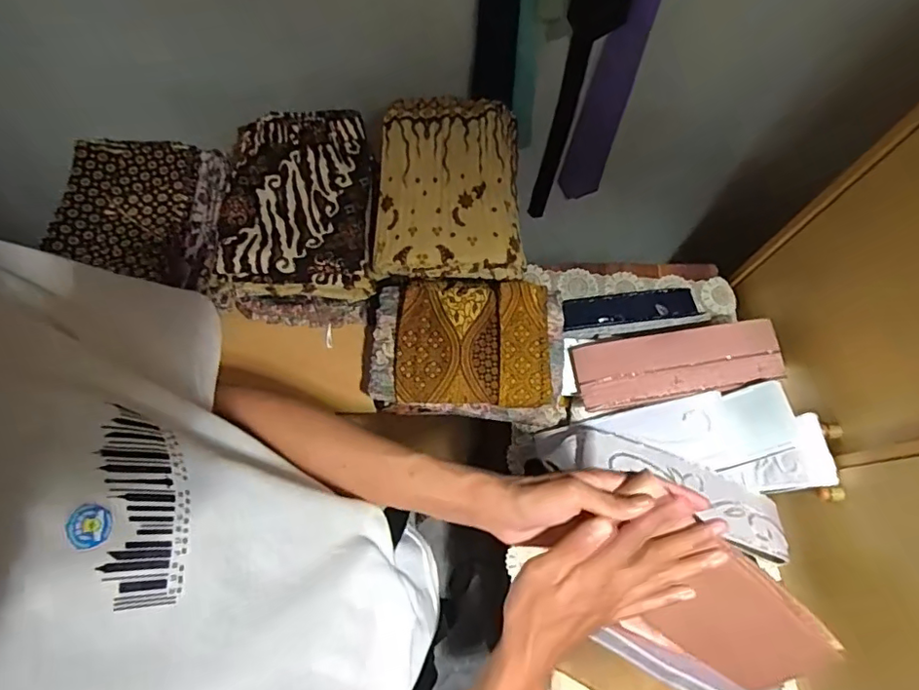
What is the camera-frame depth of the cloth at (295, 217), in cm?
75.3
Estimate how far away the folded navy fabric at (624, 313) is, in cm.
93.0
